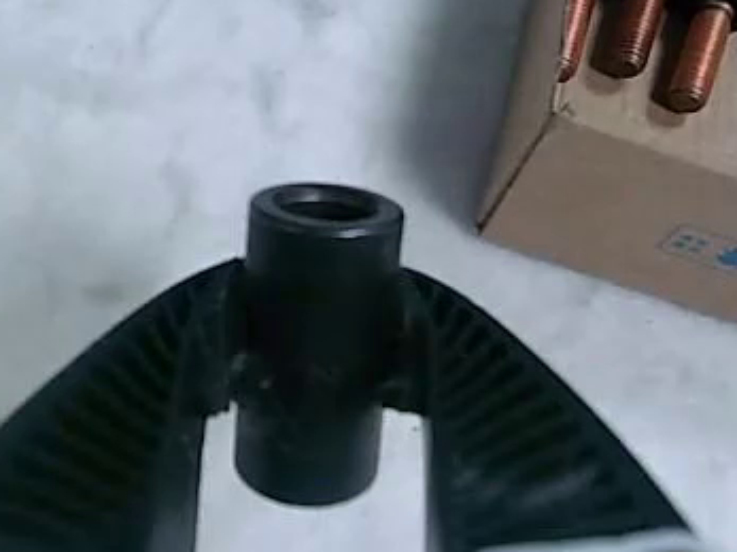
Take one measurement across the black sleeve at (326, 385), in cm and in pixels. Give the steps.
Actual size ≈ 4.4 cm
Edges: (326, 185), (326, 504)
Apparent size = 504 − 185 = 319 px
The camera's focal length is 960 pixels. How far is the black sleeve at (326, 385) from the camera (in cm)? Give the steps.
Depth = focal length × actual size ÷ apparent size = 960 × 4.4 ÷ 319 = 13.2 cm
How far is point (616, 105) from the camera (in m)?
0.232
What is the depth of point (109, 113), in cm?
21.6
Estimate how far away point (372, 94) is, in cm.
22.9
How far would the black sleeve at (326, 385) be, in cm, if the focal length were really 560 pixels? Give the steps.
Depth = focal length × actual size ÷ apparent size = 560 × 4.4 ÷ 319 = 7.7 cm
